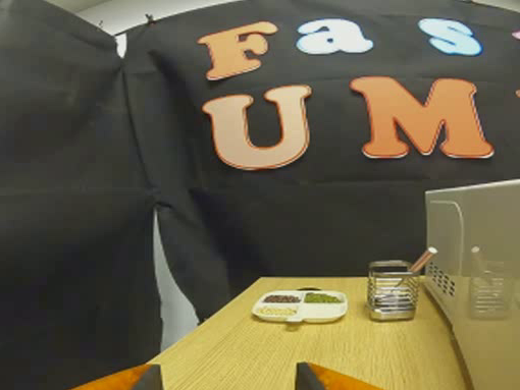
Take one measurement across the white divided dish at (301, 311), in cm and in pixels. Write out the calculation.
Real size ≈ 17.7 cm
Edges: (253, 307), (347, 307)
Apparent size = 347 − 253 = 94 px
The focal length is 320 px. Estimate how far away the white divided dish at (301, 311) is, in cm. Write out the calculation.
Distance from the camera = focal length × real size / apparent size = 320 × 17.7 / 94 = 60.3 cm
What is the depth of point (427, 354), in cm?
34.8
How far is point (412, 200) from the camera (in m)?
0.840
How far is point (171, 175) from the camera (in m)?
1.096
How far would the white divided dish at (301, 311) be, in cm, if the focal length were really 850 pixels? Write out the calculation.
Distance from the camera = focal length × real size / apparent size = 850 × 17.7 / 94 = 160.1 cm
